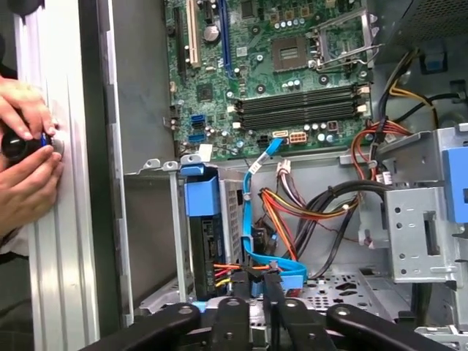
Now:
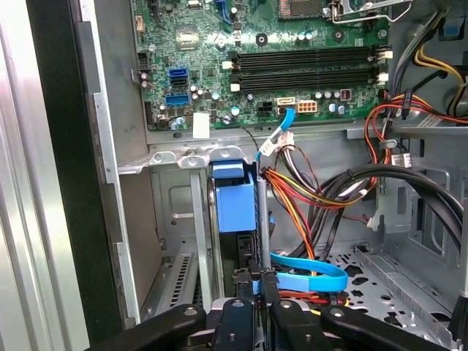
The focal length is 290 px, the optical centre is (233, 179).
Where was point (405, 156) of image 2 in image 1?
[384, 174]
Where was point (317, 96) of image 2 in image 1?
[306, 128]
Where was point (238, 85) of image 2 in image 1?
[238, 123]
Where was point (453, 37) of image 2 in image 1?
[435, 70]
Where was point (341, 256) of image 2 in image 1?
[344, 276]
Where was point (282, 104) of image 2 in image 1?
[277, 137]
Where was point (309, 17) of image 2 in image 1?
[297, 68]
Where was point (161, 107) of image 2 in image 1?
[184, 143]
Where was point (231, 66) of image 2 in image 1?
[234, 110]
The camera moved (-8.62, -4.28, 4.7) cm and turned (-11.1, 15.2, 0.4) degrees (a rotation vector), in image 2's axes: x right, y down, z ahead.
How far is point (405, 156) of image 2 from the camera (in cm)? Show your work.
In image 1: (384, 174)
Lens distortion: small
Corrected for the turn = (384, 174) rotated by (11.1, -15.2, -0.4) degrees = (298, 119)
Disparity in x = 298 - 405 = -107 px
Pixels from centre = 298 - 233 = 65 px
Depth = (focal length * move right - pixels from centre * move ahead) / disparity = (290 * (-8.62) - 65 * 4.7) / (-107) = (-2499.8 - 305.5) / (-107) = -2805.3 / (-107) = 26.2 cm
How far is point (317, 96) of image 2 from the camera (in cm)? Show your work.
In image 1: (306, 128)
Lens distortion: small
Corrected for the turn = (306, 128) rotated by (11.1, -15.2, -0.4) degrees = (229, 69)
Disparity in x = 229 - 317 = -88 px
Pixels from centre = 229 - 233 = -4 px
Depth = (focal length * move right - pixels from centre * move ahead) / disparity = (290 * (-8.62) - (-4) * 4.7) / (-88) = (-2499.8 - (-18.8)) / (-88) = -2481 / (-88) = 28.2 cm
